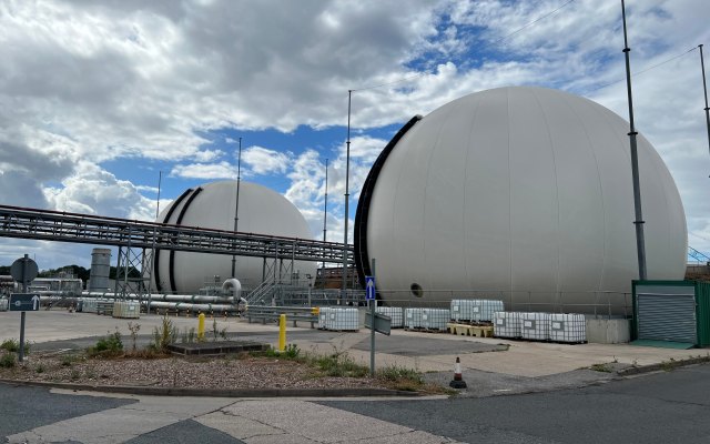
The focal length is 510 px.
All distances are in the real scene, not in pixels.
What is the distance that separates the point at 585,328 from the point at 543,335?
151 centimetres

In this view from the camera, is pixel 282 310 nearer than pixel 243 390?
No

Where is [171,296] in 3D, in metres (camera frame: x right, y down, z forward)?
(-13.64, 5.56, 37.91)

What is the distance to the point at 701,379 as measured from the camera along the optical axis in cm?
1099

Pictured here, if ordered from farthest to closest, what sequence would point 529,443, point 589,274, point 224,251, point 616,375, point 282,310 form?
point 224,251
point 282,310
point 589,274
point 616,375
point 529,443

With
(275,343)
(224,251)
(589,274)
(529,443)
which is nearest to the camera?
(529,443)

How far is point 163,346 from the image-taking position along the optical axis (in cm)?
1247

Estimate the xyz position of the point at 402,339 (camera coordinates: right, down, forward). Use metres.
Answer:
(1.70, 4.23, 18.42)

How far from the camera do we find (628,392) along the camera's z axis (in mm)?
9188

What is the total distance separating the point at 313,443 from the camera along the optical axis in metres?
5.50

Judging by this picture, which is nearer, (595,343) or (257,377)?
(257,377)

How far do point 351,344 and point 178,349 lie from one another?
613 centimetres

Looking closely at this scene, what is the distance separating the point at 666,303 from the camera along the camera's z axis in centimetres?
1805

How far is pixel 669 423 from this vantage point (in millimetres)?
6742

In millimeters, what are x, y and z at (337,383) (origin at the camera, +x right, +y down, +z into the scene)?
(-298, 2796, 8836)

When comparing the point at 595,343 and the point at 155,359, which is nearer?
the point at 155,359

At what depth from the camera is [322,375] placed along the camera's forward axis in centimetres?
945

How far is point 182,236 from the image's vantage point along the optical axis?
133 ft

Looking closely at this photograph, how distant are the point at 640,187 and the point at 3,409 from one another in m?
24.2

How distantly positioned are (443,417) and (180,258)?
41.0m

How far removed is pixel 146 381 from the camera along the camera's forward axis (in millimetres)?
8836

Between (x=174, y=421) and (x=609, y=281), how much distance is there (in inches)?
799

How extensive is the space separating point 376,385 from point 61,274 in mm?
73767
